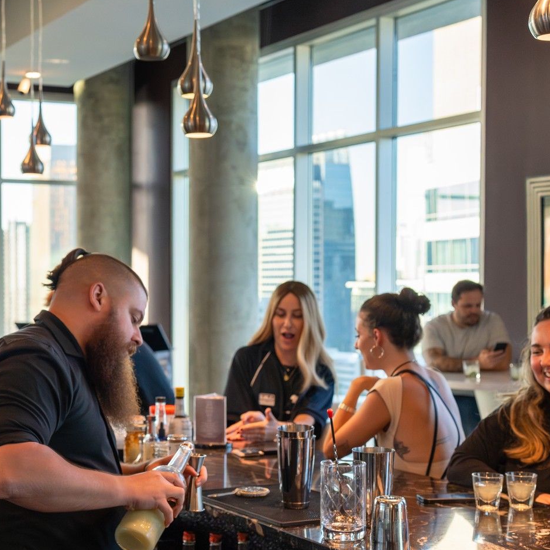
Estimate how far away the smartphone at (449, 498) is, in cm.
278.7
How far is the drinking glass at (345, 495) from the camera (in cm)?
237.1
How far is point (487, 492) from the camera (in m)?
2.645
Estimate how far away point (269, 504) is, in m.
2.633
